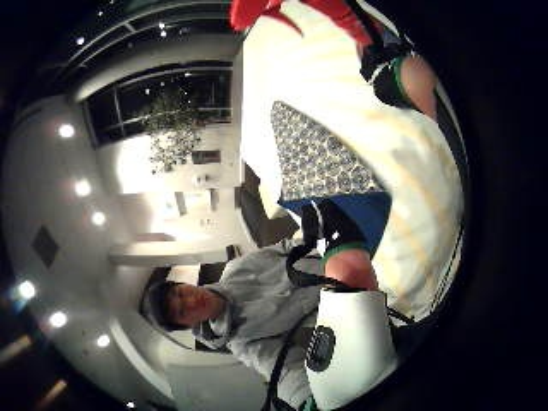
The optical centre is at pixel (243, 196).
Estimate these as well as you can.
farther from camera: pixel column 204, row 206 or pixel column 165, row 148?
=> pixel column 204, row 206
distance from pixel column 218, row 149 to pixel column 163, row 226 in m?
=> 3.25
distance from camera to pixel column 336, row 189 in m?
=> 0.24
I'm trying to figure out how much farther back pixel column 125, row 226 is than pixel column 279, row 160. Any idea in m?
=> 3.12
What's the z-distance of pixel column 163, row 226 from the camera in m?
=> 4.18
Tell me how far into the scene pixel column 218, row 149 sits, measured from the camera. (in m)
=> 3.68
